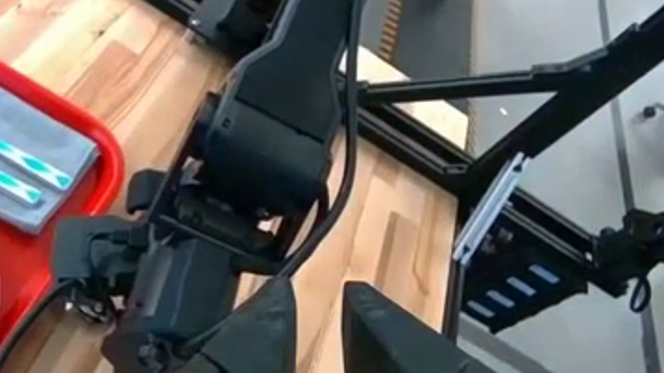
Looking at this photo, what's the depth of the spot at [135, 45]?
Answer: about 68.5 centimeters
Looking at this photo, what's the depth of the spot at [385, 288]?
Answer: about 68.2 centimeters
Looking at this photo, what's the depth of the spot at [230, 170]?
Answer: about 31.4 centimeters
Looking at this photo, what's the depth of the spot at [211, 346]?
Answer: about 7.7 centimeters
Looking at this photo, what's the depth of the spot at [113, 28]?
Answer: about 68.2 centimeters
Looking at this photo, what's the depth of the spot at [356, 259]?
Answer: about 68.3 centimeters
